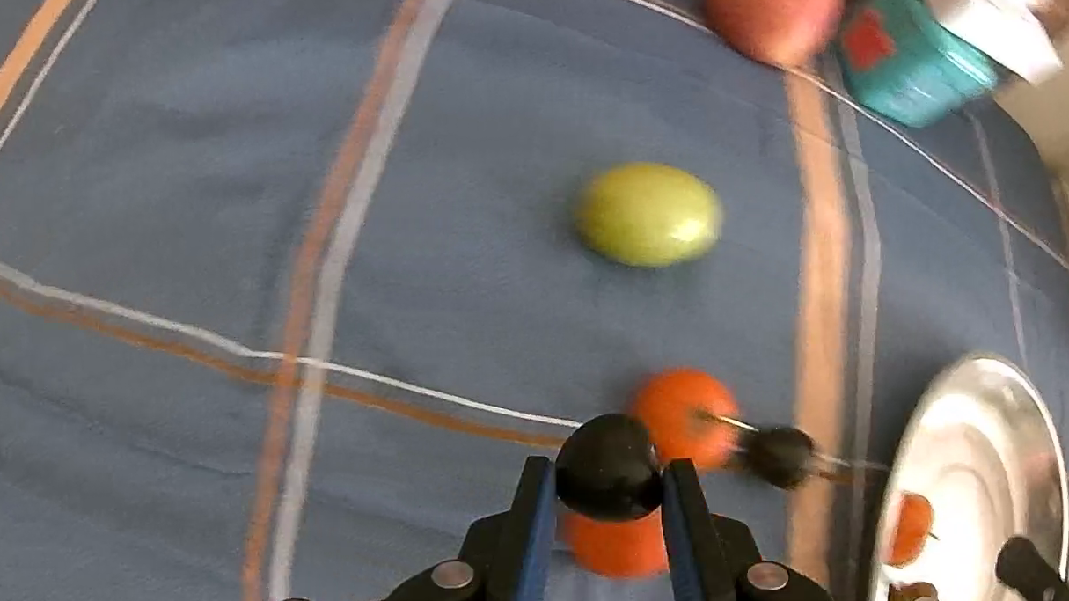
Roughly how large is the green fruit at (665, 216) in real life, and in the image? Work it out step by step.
True size: about 5.4 cm
Opposite edges: (577, 210), (721, 220)
Size in the image = sqrt((721 - 577)^2 + (220 - 210)^2) = 144 px
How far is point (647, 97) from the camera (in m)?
0.234
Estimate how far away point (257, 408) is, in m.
0.148
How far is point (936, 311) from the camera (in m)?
0.278
